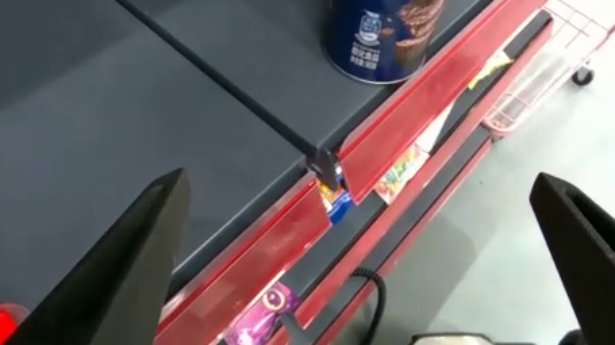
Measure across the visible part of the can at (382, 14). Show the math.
Physical size ~ 5.9 cm
Edge pixels: (332, 8), (436, 22)
Size in the image = sqrt((436 - 332)**2 + (22 - 8)**2) = 105 px
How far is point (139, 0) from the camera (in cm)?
28.3
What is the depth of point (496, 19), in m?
0.330
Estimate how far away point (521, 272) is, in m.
1.263
